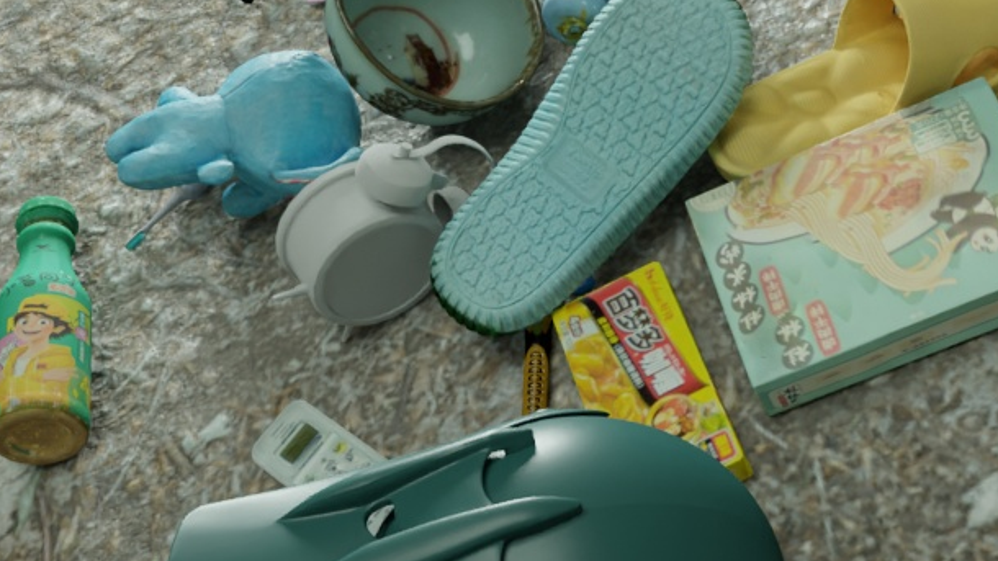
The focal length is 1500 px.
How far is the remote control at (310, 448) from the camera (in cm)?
92.4
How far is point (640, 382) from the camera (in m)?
0.87
